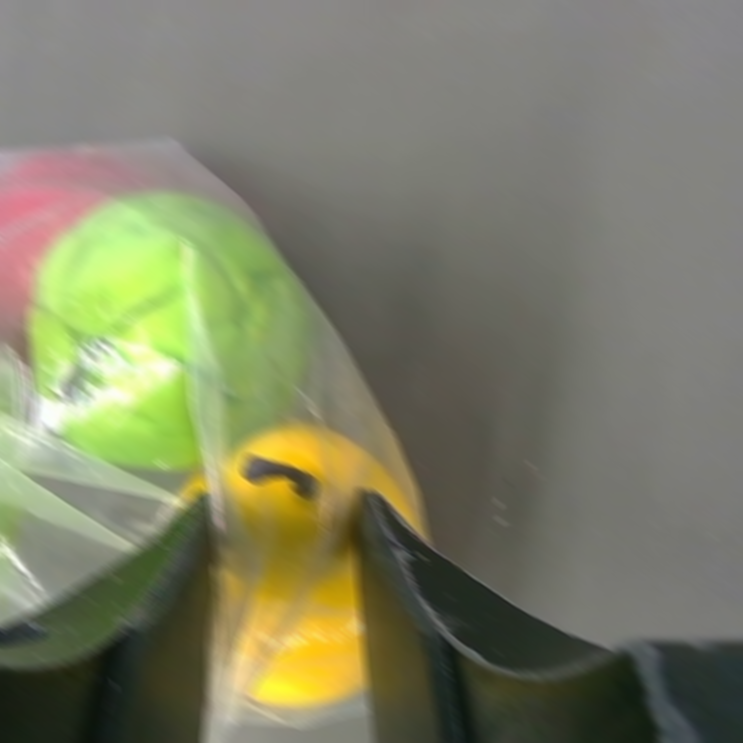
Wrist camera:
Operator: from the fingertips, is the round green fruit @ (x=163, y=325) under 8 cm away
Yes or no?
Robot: Yes.
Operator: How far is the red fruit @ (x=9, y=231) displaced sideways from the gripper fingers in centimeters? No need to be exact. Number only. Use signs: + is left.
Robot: 9
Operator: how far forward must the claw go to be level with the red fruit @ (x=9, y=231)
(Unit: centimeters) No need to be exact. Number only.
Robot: 10
